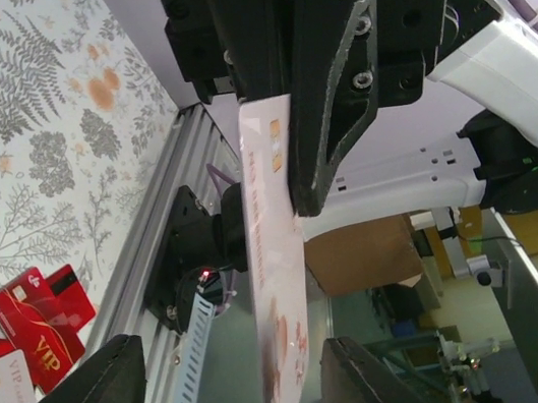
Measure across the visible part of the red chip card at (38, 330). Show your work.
Actual size ≈ 4.8 cm
Edges: (15, 345), (65, 314)
Size in the image = √((65 − 15)² + (345 − 314)²) = 59 px
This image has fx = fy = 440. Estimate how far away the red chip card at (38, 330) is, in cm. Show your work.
Depth = focal length × actual size ÷ size in the image = 440 × 4.8 ÷ 59 = 35.8 cm
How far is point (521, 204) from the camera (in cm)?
40.1
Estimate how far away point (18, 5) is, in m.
0.441
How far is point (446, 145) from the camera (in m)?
0.424
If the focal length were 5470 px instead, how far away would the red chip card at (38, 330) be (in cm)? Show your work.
Depth = focal length × actual size ÷ size in the image = 5470 × 4.8 ÷ 59 = 445.0 cm
